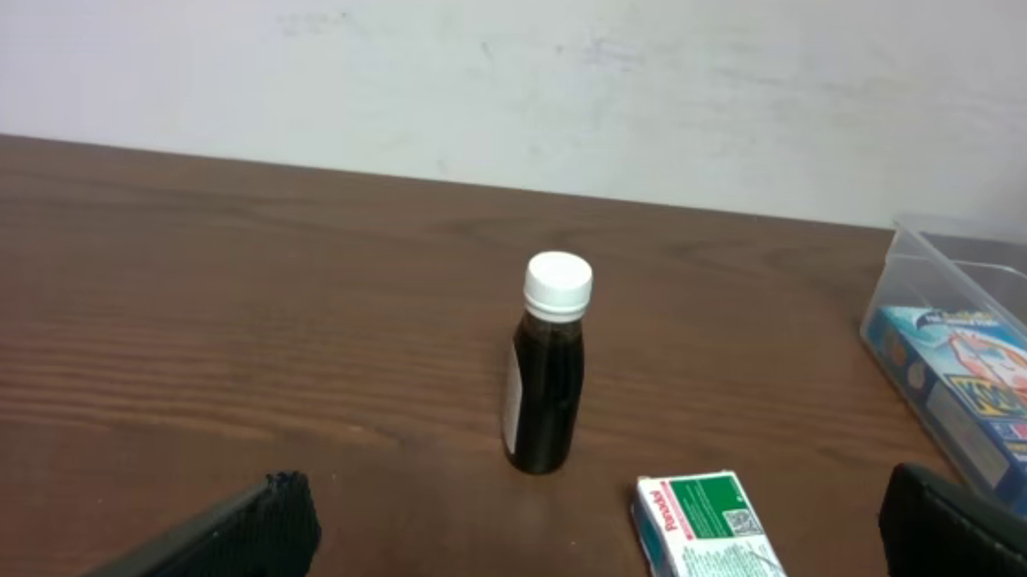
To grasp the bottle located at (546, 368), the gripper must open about 35 mm.
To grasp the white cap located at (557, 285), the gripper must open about 29 mm.
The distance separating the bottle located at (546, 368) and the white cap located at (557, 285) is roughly 42 mm.
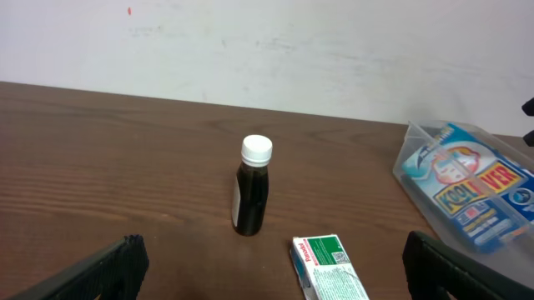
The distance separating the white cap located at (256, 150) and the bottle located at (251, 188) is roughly 43 mm.
